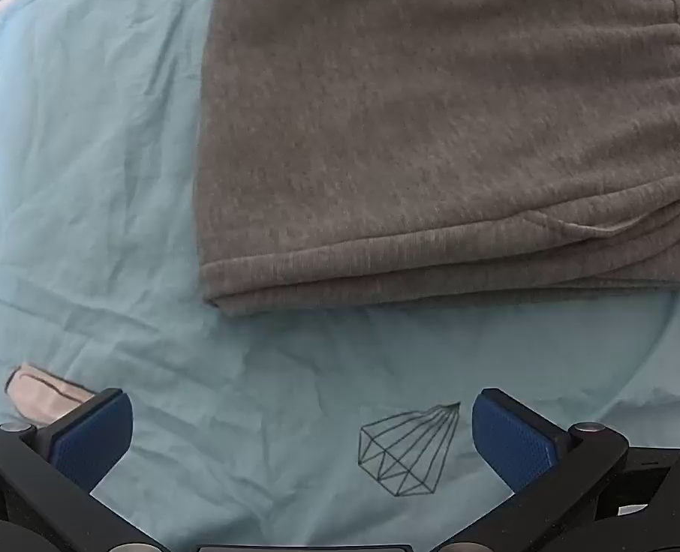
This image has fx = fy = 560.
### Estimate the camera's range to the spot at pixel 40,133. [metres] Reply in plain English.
It's about 0.338 m away.

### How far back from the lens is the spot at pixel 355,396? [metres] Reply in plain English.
The camera is 0.296 m from the spot at pixel 355,396.

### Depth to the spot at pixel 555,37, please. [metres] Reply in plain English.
Roughly 0.300 m from the viewpoint.

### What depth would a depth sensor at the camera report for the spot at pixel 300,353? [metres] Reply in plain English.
The camera is 0.303 m from the spot at pixel 300,353.

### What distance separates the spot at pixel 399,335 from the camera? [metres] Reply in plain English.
Somewhere near 0.307 m.

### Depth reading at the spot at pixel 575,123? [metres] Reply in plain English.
That's 0.298 m.

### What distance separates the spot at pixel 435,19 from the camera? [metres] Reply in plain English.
It's roughly 0.316 m from the lens.

